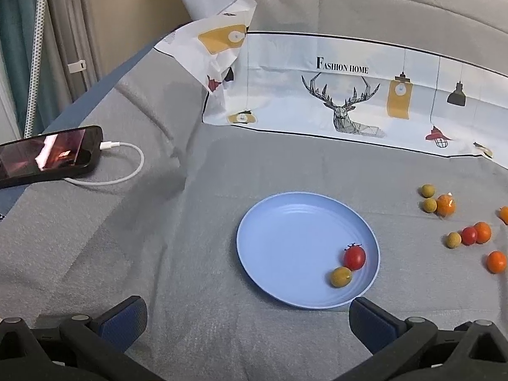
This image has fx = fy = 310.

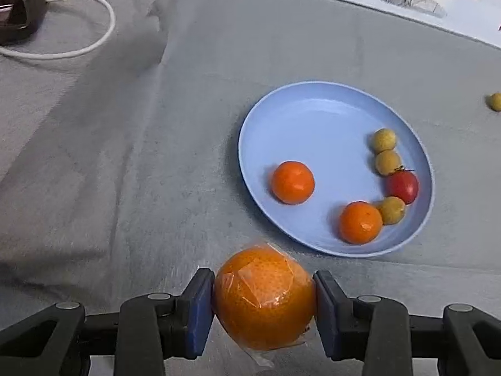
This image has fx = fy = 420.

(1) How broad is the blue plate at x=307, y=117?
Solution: Looks like 19.6 centimeters.
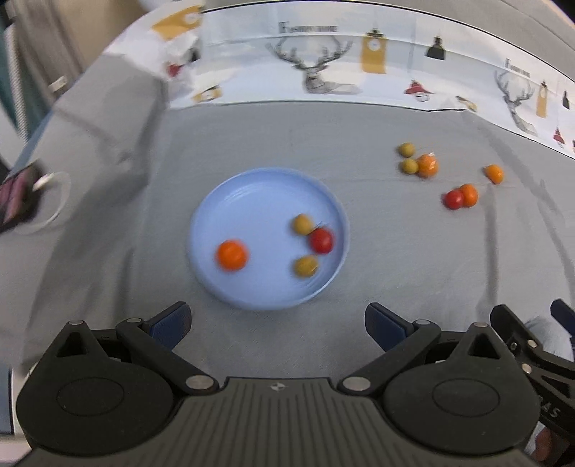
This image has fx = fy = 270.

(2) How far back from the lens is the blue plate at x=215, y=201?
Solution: Depth: 35.4 centimeters.
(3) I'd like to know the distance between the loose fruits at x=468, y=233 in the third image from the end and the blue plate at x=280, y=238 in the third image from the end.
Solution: Around 32.9 centimeters, point to point.
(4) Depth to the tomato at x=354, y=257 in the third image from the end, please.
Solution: I'd estimate 39.6 centimeters.
